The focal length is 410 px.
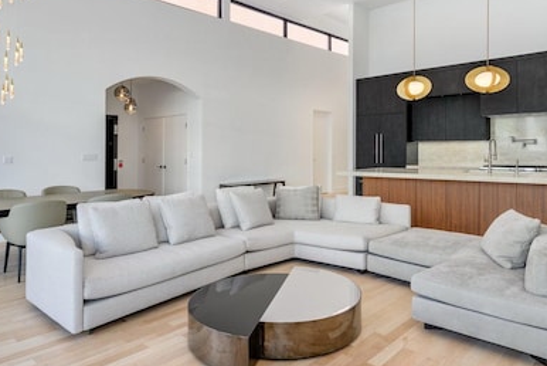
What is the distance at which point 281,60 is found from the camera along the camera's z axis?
30.3 feet

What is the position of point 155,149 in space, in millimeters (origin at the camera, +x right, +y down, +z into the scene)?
(-2736, -784, 9231)

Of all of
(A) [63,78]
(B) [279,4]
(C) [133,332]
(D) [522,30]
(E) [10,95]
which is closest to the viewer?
(C) [133,332]

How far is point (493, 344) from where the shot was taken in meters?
2.89

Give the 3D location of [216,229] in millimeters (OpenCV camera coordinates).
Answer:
(-653, 501, 4607)

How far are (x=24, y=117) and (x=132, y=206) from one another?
3.10 meters

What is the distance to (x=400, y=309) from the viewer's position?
3439 millimetres

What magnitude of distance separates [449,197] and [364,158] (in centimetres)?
322

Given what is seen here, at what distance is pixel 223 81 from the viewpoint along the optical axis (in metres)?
8.09

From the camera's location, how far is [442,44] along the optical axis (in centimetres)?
807

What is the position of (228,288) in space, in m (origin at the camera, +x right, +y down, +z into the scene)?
(-0.34, 0.77, 3.09)

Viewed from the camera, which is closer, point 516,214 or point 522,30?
point 516,214

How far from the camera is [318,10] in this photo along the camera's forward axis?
913 cm

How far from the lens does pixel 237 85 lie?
8371 mm

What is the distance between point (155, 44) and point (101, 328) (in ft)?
17.4

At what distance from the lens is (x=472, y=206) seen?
5.65m

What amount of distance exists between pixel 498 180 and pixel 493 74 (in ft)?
4.35

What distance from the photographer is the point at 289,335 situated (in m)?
2.55

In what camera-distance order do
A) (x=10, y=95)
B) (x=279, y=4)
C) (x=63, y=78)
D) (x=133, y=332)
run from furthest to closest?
1. (x=279, y=4)
2. (x=63, y=78)
3. (x=10, y=95)
4. (x=133, y=332)

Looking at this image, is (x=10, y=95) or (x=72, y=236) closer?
(x=72, y=236)

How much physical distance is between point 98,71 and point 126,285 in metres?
4.42

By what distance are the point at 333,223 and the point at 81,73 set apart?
4395 mm

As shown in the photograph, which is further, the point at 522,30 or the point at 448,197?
the point at 522,30
